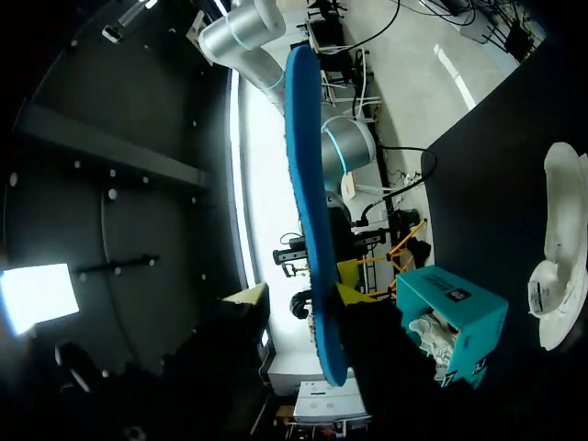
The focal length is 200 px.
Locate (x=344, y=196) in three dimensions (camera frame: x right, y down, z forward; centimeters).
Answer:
(77.4, -33.8, 310.4)

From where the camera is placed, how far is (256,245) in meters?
3.37

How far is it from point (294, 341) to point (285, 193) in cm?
287.2

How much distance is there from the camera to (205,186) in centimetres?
298.6

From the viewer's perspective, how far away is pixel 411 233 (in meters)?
2.12

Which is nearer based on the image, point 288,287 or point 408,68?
point 408,68

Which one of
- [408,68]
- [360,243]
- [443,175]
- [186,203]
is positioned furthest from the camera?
[186,203]

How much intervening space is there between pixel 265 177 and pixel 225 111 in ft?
5.05

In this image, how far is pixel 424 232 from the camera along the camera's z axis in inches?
78.20

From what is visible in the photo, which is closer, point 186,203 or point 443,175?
point 443,175

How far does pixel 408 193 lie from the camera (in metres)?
2.30

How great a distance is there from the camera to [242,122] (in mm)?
3414

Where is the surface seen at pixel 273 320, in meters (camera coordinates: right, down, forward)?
(-0.476, 2.011, 3.365)

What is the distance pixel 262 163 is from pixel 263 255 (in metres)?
1.63

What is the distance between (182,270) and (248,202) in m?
1.65

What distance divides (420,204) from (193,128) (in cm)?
393.4

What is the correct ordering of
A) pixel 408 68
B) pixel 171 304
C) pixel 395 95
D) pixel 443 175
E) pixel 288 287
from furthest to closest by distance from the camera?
pixel 288 287 > pixel 171 304 > pixel 395 95 > pixel 408 68 > pixel 443 175

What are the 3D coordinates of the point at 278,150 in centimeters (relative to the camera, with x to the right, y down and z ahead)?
(-33.3, -117.2, 326.5)

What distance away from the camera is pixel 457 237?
412 millimetres

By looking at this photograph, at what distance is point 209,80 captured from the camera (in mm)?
3140

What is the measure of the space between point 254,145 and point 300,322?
3418 millimetres

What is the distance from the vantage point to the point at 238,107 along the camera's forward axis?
3328 mm

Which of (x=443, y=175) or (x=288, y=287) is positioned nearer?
(x=443, y=175)
